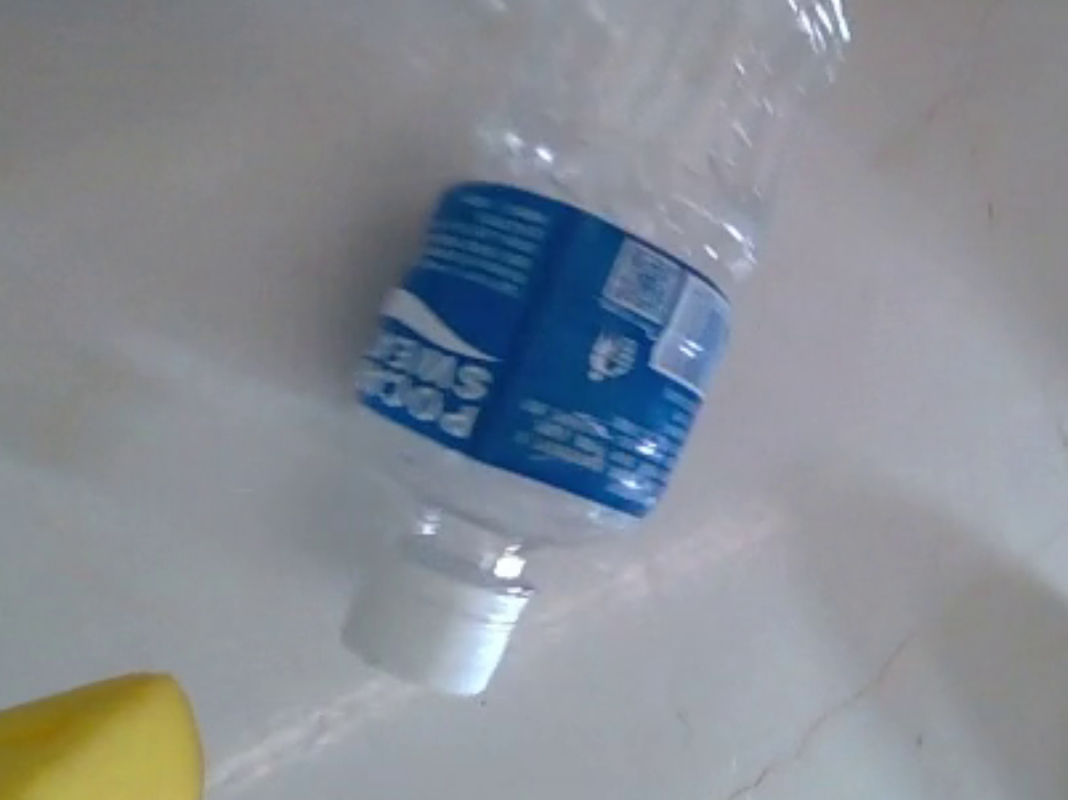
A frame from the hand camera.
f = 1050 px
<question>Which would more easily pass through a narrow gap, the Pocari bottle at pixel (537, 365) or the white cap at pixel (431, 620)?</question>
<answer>the white cap</answer>
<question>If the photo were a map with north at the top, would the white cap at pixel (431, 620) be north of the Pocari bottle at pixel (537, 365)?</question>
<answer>no</answer>
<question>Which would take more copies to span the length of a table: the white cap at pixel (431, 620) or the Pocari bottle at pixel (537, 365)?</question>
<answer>the white cap</answer>
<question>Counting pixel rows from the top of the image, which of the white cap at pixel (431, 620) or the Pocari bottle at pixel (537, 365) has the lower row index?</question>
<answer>the Pocari bottle</answer>
